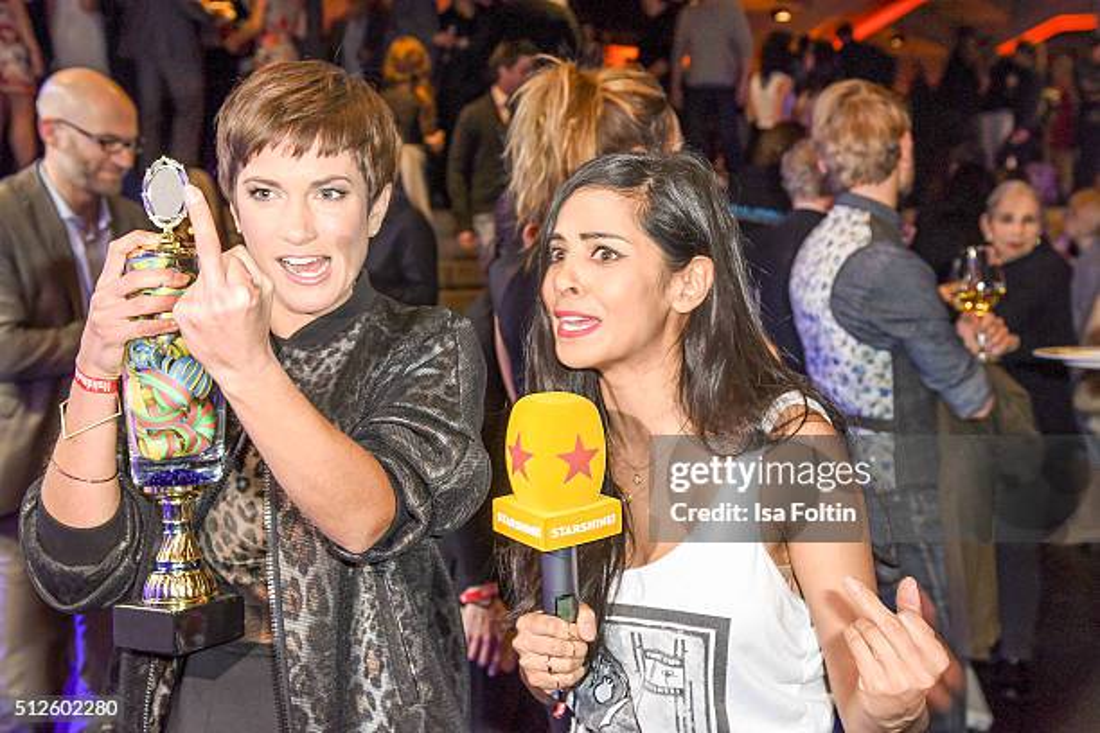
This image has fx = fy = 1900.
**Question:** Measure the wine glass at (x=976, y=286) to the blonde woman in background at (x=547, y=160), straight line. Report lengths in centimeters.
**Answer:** 116cm

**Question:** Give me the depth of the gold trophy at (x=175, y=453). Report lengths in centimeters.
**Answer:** 167cm

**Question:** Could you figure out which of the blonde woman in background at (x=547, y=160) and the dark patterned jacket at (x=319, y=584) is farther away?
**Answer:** the blonde woman in background

